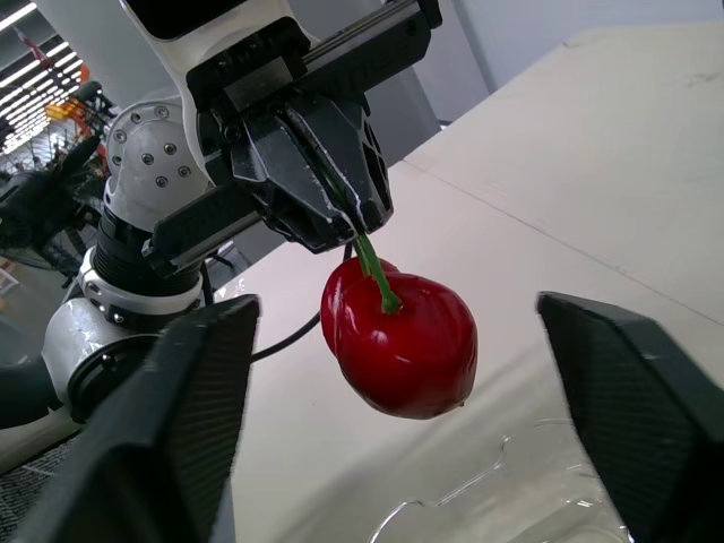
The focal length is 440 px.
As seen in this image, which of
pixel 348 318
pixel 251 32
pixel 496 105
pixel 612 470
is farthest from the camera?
pixel 496 105

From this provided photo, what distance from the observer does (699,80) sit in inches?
18.85

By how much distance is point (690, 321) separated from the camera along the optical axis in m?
0.297

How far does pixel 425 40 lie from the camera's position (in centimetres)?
13.4

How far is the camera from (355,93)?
5.27 inches

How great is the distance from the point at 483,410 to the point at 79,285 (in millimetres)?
283

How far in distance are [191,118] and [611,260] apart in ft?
1.151

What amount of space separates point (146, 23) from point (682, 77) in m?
0.590

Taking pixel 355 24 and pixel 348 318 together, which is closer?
pixel 348 318

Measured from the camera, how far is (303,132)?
114 mm

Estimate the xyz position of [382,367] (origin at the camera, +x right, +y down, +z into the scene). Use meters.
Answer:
(0.004, 0.020, 0.093)

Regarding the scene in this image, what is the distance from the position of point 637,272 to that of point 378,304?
33.0cm

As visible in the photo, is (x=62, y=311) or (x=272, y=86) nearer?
(x=272, y=86)

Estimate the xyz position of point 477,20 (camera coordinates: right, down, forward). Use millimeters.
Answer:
(280, -614, 1072)

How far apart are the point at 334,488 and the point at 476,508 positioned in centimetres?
11.8

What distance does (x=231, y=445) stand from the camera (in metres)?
0.080

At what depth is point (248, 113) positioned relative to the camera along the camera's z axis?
0.126 m

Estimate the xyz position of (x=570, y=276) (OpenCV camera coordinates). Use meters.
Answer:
(0.179, 0.004, 0.380)

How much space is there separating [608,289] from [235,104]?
32.9cm

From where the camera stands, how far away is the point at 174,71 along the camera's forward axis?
13.1 centimetres

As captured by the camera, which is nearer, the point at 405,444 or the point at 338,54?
the point at 338,54

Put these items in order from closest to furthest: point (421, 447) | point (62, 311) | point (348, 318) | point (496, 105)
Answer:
1. point (348, 318)
2. point (62, 311)
3. point (421, 447)
4. point (496, 105)

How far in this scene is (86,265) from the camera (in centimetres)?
24.6
